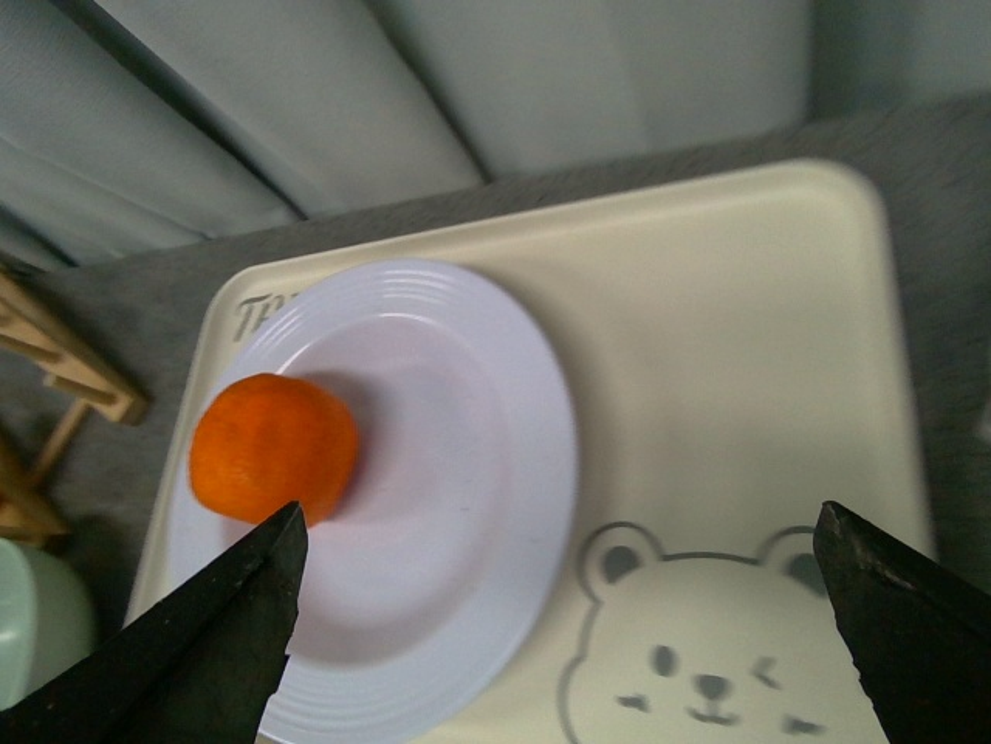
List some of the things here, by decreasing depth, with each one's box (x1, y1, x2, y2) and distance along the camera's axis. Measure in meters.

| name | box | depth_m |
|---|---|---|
| wooden rack | [0, 271, 147, 546] | 0.430 |
| gray curtain | [0, 0, 991, 270] | 0.329 |
| light green cup | [0, 539, 94, 710] | 0.319 |
| white plate | [167, 259, 576, 744] | 0.280 |
| orange fruit | [189, 374, 359, 527] | 0.267 |
| cream bear tray | [129, 161, 931, 744] | 0.259 |

